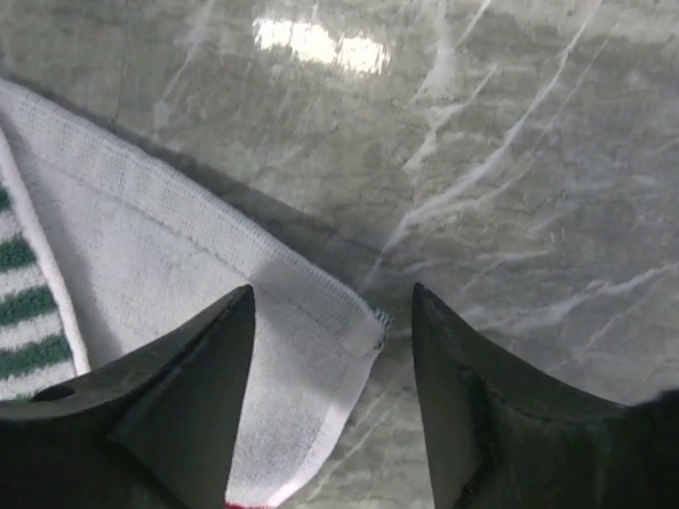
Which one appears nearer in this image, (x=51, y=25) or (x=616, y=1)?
(x=616, y=1)

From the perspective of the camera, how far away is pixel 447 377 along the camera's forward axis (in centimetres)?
9.1

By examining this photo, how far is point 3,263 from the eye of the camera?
161mm

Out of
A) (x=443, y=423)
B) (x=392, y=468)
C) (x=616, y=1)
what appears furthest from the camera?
(x=392, y=468)

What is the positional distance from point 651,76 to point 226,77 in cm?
11.0

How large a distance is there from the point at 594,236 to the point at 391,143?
5.9 centimetres

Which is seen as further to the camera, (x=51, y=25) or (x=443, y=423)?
(x=51, y=25)

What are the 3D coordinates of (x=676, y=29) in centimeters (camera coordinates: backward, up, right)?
(-11.9, 5.3, 8.0)

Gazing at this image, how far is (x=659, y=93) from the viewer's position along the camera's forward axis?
0.406 ft

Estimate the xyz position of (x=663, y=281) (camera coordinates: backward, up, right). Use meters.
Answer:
(-0.136, -0.007, 0.086)

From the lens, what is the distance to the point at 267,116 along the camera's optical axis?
0.145 metres

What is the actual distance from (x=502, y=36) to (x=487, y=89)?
0.043 feet

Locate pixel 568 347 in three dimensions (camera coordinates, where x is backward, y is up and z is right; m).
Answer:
(-0.146, -0.026, 0.064)

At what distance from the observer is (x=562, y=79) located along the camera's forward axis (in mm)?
127

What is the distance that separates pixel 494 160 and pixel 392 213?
0.031 m

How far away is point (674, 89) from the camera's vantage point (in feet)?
0.403

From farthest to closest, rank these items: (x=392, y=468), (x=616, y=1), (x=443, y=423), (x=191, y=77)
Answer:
(x=392, y=468) → (x=191, y=77) → (x=616, y=1) → (x=443, y=423)

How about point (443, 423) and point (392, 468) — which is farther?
point (392, 468)

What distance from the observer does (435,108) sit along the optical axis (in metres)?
0.135

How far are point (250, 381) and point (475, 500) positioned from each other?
4.25 inches

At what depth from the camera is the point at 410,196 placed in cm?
14.3

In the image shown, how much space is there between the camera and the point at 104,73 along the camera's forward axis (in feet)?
0.496

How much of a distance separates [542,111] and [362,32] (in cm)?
5.0
